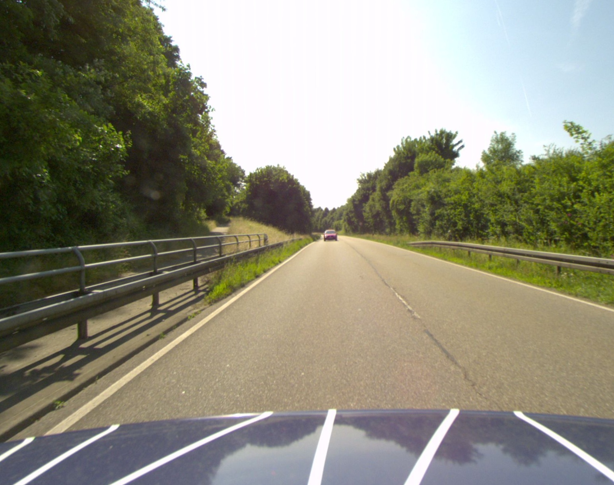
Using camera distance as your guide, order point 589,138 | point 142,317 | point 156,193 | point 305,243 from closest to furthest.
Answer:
point 142,317
point 589,138
point 156,193
point 305,243

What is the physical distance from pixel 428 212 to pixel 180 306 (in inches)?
831

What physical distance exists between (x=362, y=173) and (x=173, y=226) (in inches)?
2097

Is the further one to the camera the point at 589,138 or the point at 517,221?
the point at 517,221

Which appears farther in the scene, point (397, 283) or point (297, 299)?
point (397, 283)

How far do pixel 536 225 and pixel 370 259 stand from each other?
24.1ft

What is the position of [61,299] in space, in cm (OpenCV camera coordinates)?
(-510, 118, 808)

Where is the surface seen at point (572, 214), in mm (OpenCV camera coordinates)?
(9079, -936, 11638)

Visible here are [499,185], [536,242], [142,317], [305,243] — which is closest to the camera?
[142,317]

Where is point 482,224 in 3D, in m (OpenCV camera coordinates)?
(9.29, -0.92, 18.30)

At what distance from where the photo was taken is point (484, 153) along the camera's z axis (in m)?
25.4

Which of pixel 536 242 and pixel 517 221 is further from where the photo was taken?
pixel 517 221

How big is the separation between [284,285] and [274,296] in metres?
1.69

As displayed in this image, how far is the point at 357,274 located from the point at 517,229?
310 inches

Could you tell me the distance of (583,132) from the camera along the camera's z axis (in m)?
11.4

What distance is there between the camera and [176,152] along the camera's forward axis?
767 inches

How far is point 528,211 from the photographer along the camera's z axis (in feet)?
45.3

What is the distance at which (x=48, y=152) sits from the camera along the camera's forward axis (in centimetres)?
711

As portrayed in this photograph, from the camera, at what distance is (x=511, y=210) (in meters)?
15.6

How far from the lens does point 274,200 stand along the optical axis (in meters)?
53.0

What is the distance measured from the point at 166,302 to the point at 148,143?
13.3m

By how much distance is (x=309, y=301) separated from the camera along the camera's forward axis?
26.5 ft

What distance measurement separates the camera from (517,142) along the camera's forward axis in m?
24.4
